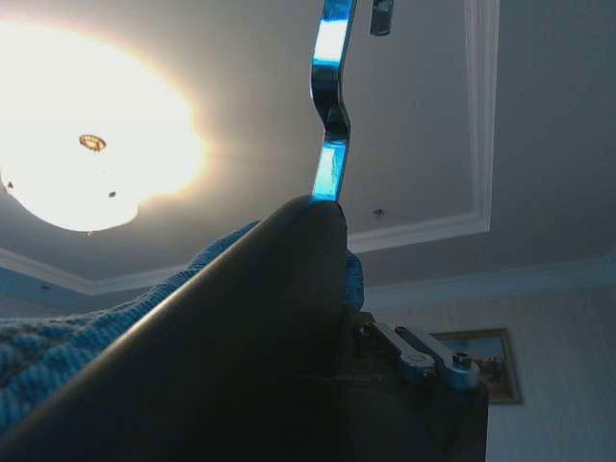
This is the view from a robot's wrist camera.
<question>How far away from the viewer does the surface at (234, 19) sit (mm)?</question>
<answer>approx. 1966 millimetres</answer>
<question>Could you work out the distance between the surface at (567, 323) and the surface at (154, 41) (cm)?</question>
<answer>approx. 477.4 centimetres</answer>
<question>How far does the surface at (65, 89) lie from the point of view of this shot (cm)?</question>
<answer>approx. 233.8 centimetres</answer>
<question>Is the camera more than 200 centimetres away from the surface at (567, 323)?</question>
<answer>yes</answer>
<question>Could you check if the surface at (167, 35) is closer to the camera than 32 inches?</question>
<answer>no</answer>
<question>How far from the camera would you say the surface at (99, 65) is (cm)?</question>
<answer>approx. 219.6 centimetres</answer>
